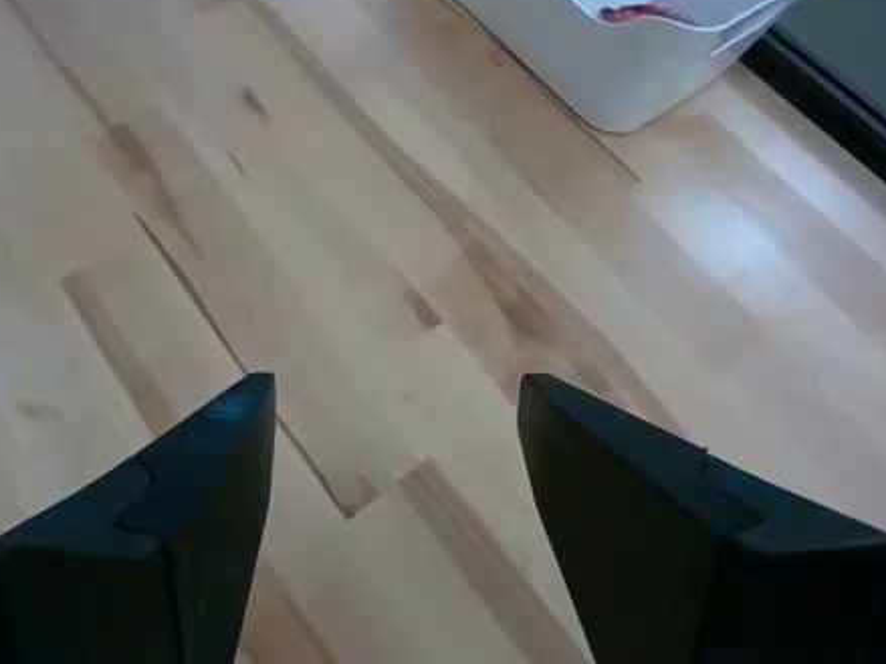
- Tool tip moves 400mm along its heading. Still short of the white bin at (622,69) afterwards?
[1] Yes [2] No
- [2]
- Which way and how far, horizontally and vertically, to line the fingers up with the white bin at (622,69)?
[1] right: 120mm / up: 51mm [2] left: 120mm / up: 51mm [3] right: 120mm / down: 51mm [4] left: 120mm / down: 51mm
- [1]
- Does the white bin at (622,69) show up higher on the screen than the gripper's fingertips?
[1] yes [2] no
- [1]
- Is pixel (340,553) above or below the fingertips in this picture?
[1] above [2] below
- [2]
